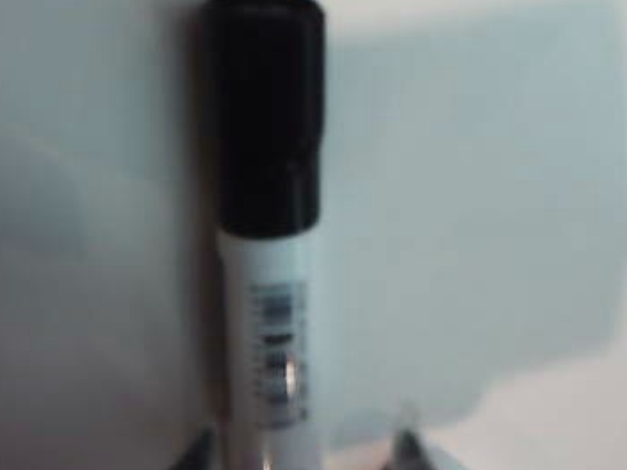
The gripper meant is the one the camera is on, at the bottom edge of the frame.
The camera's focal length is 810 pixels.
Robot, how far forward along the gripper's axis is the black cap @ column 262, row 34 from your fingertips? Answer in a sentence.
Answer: It's 2.9cm.
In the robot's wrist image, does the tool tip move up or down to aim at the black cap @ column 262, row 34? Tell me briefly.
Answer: Needs to go up.
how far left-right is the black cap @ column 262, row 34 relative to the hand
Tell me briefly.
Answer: About 0.7cm to the left.
